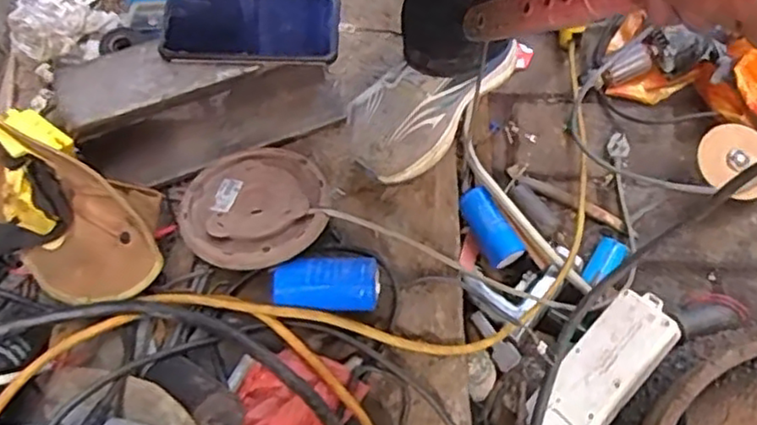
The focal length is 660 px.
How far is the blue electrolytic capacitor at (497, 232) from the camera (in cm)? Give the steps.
Endpoints: (464, 193), (513, 263)
True span: about 10.9 cm
Span in the image = sqrt((513 - 464)^2 + (263 - 193)^2) = 85 px
Distance from the camera = focal length * true span / span in the image = 660 * 10.9 / 85 = 84.6 cm
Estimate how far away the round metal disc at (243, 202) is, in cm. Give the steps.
Endpoints: (177, 218), (328, 218)
True span: about 15.2 cm
Span in the image = 328 - 177 = 151 px
Distance from the camera = focal length * true span / span in the image = 660 * 15.2 / 151 = 66.4 cm
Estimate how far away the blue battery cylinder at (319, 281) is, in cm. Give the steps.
Endpoints: (270, 284), (380, 284)
True span: about 10.8 cm
Span in the image = 380 - 270 = 110 px
Distance from the camera = focal length * true span / span in the image = 660 * 10.8 / 110 = 64.8 cm
